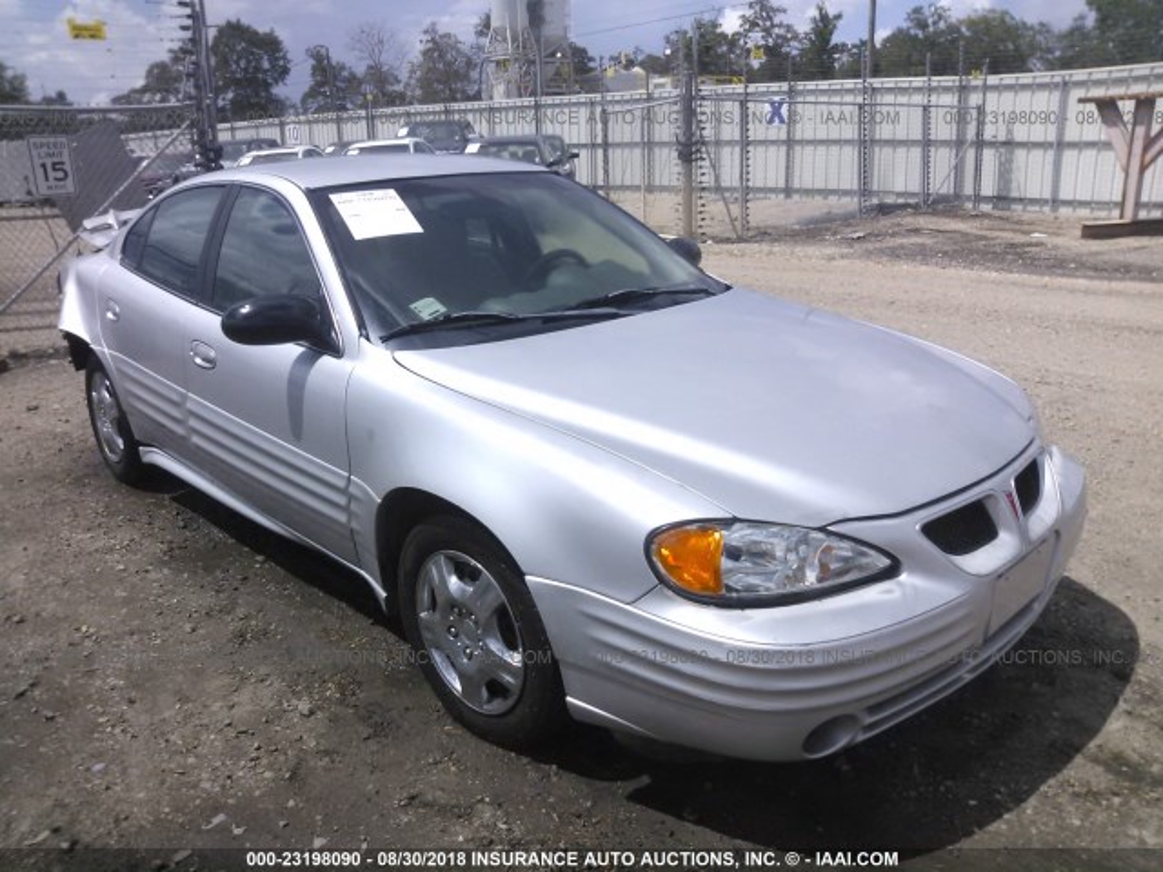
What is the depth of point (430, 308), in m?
3.475
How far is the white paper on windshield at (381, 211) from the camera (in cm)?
376.8
